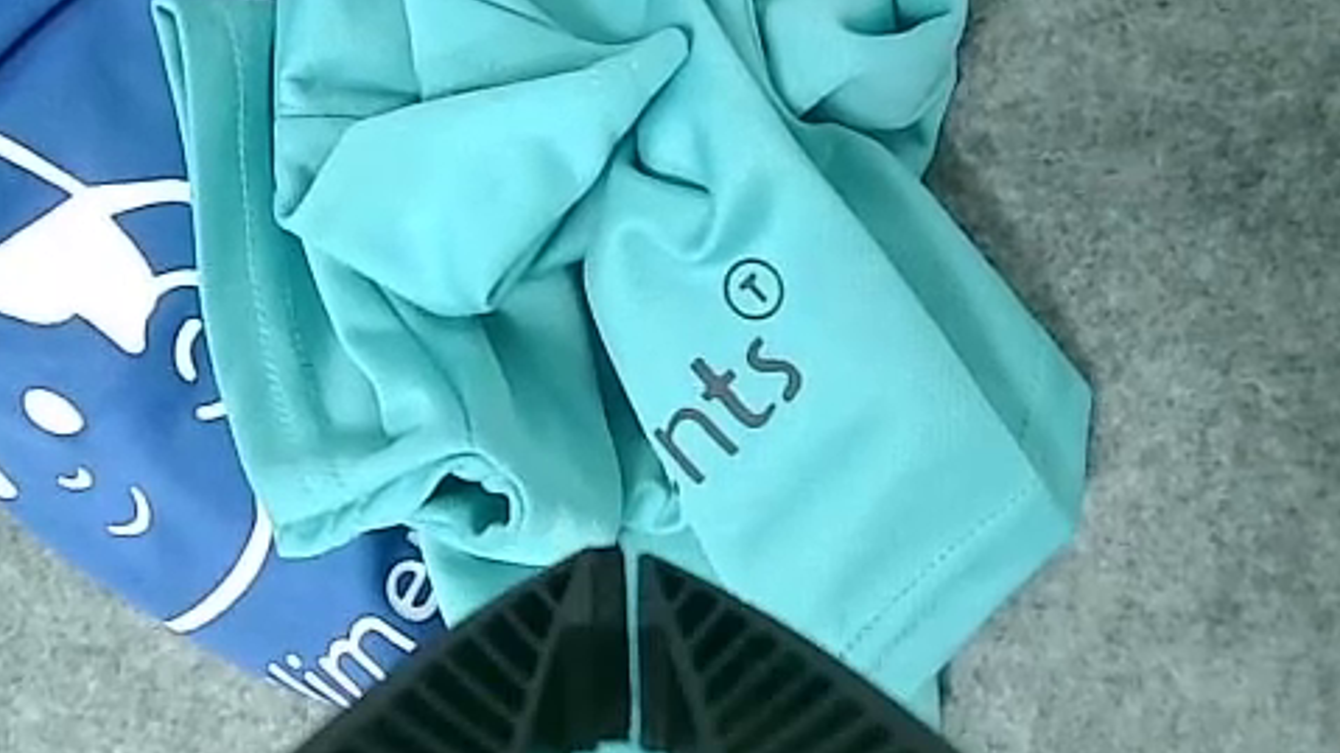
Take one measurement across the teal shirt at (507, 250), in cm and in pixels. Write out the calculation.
Physical size ~ 14.9 cm
Opposite edges: (210, 339), (942, 122)
Size in pixels = sqrt((942 - 210)**2 + (339 - 122)**2) = 763 px
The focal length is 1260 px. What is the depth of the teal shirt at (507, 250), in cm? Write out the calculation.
Depth = focal length * physical size / size in pixels = 1260 * 14.9 / 763 = 24.6 cm
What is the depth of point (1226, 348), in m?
0.254
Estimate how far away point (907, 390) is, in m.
0.227
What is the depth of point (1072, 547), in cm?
26.1
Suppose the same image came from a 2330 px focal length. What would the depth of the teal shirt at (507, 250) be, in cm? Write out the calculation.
Depth = focal length * physical size / size in pixels = 2330 * 14.9 / 763 = 45.5 cm
